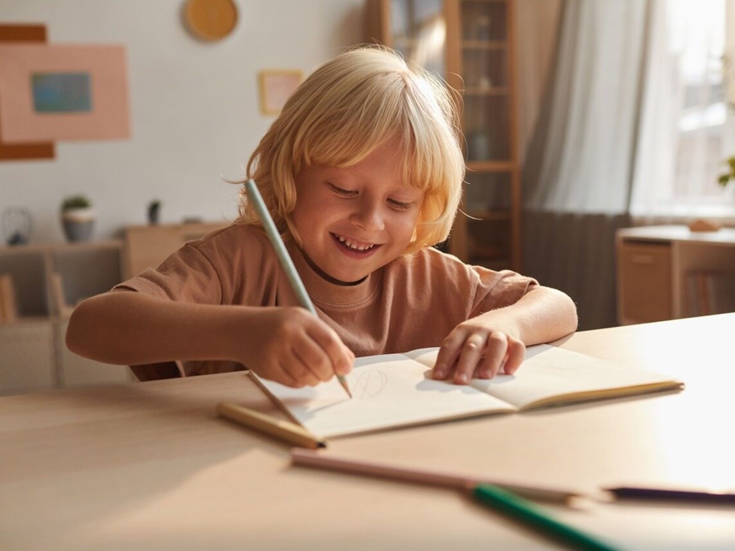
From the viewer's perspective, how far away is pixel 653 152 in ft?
11.9

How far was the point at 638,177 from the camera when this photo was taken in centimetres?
369

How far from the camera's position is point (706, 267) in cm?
307

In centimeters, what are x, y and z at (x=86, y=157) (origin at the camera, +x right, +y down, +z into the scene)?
(-142, -59, 404)

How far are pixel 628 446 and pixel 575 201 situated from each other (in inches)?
145

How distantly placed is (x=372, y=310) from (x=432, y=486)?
2.56 feet

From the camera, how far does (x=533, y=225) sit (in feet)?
14.5

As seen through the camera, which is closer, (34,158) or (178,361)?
(178,361)

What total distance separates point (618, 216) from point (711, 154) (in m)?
0.53

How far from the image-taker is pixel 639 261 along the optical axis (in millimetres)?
3223

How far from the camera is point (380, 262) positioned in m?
1.25

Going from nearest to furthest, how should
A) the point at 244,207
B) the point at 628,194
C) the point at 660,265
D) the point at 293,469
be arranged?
the point at 293,469
the point at 244,207
the point at 660,265
the point at 628,194

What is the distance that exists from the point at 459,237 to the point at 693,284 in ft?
5.19

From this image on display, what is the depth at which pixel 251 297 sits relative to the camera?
1.20 metres

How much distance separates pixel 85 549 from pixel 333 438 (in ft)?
0.71

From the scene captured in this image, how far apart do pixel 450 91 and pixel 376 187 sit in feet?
9.36

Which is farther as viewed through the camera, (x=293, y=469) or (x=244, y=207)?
(x=244, y=207)

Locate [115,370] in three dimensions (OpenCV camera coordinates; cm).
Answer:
(-117, 44, 372)

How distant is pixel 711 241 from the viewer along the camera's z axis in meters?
2.83

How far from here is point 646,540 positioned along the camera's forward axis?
0.42 metres

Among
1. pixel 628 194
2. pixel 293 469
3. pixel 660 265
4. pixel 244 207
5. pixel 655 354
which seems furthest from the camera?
pixel 628 194

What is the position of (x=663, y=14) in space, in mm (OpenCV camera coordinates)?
(1302, -1149, 3509)
